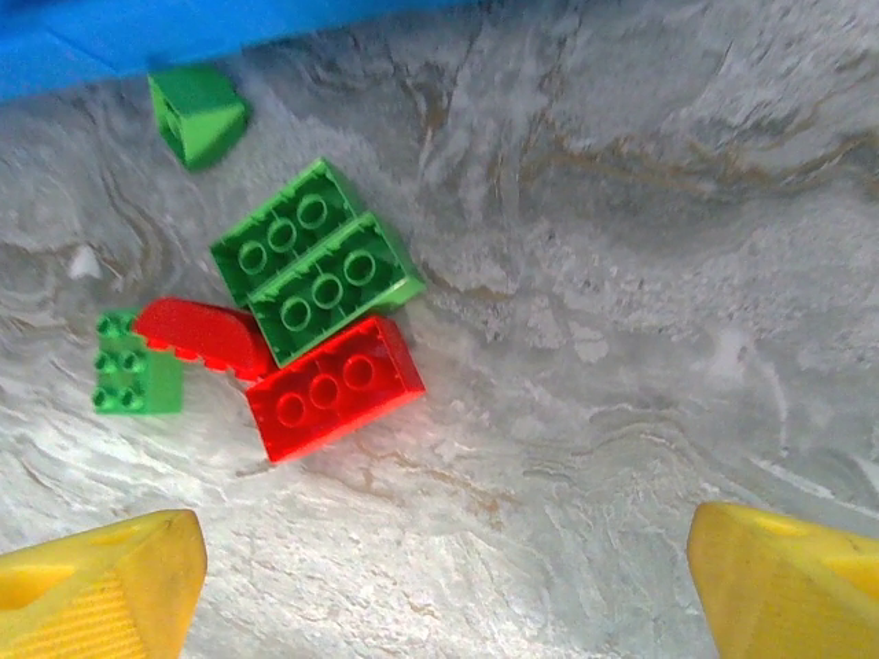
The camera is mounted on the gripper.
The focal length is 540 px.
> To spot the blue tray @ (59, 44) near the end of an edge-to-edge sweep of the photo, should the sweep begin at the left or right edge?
Right.
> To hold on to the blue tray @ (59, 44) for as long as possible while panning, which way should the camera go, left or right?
Left.
